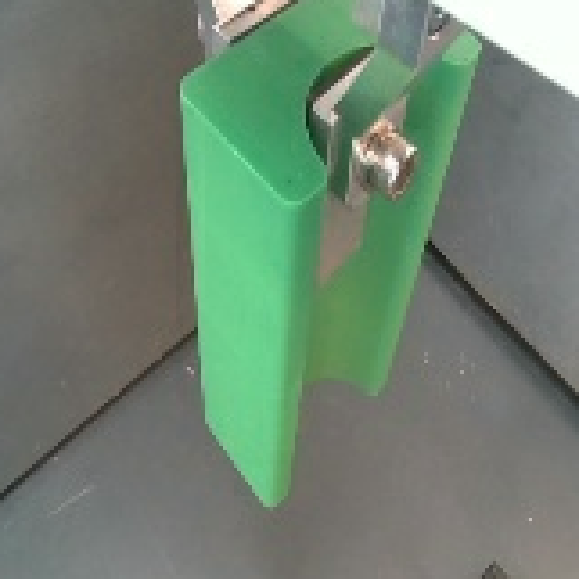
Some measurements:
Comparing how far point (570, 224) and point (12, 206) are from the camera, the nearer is point (12, 206).
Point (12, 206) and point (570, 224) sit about 34.8 cm from each other.
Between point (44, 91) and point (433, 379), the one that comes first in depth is point (44, 91).
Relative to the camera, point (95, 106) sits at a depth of 34.0 cm.
